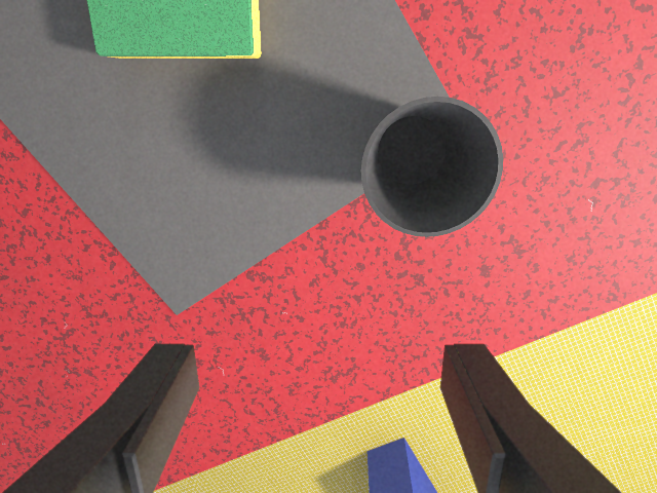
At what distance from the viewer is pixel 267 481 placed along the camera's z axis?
5.293ft

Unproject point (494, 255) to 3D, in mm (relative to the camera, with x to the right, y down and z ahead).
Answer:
(150, 8, 378)

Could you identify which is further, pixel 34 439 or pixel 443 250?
pixel 34 439

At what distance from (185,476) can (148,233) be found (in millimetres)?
302

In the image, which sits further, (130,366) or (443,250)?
(130,366)

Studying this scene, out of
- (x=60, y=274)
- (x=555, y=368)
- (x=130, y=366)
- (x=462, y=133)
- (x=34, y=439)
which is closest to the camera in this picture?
(x=462, y=133)

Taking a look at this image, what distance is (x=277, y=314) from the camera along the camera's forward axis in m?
0.410

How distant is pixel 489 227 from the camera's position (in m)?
0.369

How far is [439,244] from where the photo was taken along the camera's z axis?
0.377 metres

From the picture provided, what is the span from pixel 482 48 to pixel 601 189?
155 millimetres

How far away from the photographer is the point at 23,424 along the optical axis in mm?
476

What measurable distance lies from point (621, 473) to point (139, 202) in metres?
1.888

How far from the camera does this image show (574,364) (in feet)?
4.480

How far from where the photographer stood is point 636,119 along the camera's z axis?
1.090ft

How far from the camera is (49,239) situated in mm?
394

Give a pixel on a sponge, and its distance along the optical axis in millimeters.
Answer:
[176,29], 293 millimeters

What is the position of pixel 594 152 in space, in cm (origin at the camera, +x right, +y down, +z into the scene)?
(21.8, -7.7, 34.3)

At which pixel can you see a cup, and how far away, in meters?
(432, 166), 0.346 meters

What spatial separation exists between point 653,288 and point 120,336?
1.684 feet
